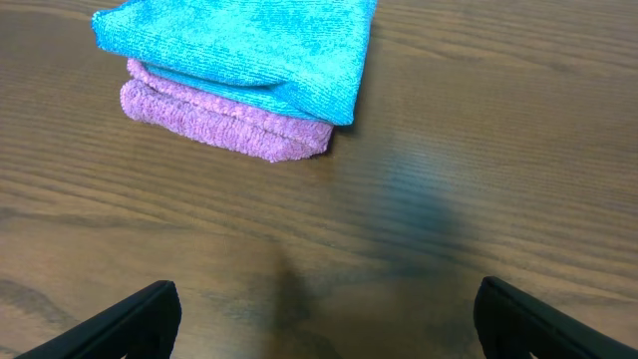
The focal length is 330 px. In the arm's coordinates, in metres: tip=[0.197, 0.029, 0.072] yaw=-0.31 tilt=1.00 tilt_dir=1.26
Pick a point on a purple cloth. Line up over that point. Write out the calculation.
Purple cloth: at (233, 126)
Spot straight below the gripper: (317, 329)
Gap right in the picture ≈ -0.057 m
Gap up in the picture ≈ 0.120 m
Picture right, in the arm's axes = (cos(yaw), sin(yaw)) = (cos(-0.31), sin(-0.31)) = (0.952, -0.305)
Picture up, in the arm's axes = (-sin(yaw), cos(yaw)) = (0.305, 0.952)
Move = gap right × picture right + gap up × picture up = -0.057 × (0.952, -0.305) + 0.120 × (0.305, 0.952) = (-0.018, 0.132) m
Goal = tip + move = (0.197, 0.029) + (-0.018, 0.132) = (0.179, 0.161) m
Distance to move = √((-0.018)² + 0.132²) = 0.133 m
Lined up before the move (within 0.02 m)? 0.133 ≥ 0.02, so no
